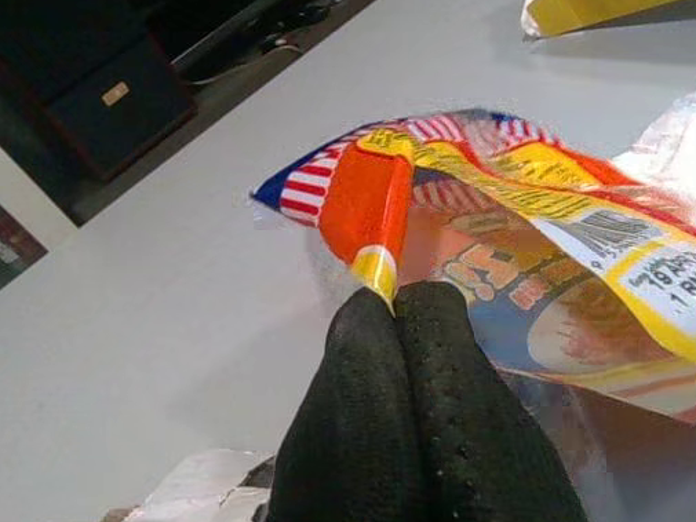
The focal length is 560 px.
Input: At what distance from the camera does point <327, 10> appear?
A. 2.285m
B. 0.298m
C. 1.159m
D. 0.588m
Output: C.
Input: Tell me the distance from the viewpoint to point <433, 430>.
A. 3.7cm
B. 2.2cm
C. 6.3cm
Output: C.
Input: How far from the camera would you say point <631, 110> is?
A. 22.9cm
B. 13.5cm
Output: A.
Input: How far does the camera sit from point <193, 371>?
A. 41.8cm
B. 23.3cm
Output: B.
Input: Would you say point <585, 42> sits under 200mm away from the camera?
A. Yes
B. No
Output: B.
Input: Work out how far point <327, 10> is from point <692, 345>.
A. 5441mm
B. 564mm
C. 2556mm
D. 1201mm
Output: D.
